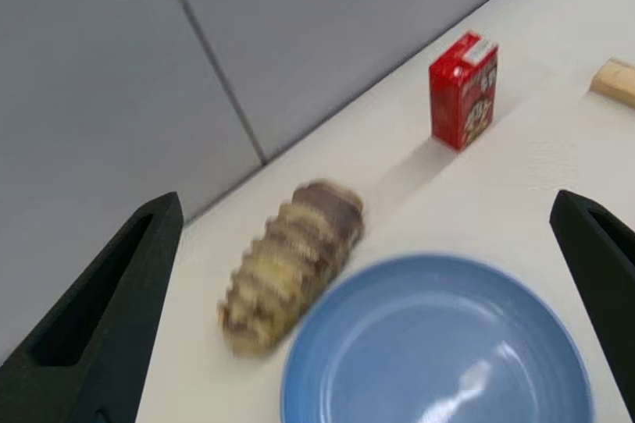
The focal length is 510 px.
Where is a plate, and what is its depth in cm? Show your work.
Pixel: (437, 399)
Edges: (284, 375), (583, 370)
Size in the image = √((583 − 284)² + (375 − 370)²) = 299 px
Actual size ≈ 19.8 cm
Distance = focal length × actual size / size in the image = 510 × 19.8 / 299 = 33.8 cm
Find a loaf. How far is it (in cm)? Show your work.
Pixel: (294, 259)
Edges: (225, 341), (349, 190)
Size in the image = √((349 − 225)² + (341 − 190)²) = 195 px
Actual size ≈ 15.4 cm
Distance = focal length × actual size / size in the image = 510 × 15.4 / 195 = 40.3 cm
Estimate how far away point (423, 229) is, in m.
0.42
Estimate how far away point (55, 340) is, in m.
0.08
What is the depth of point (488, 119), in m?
0.45
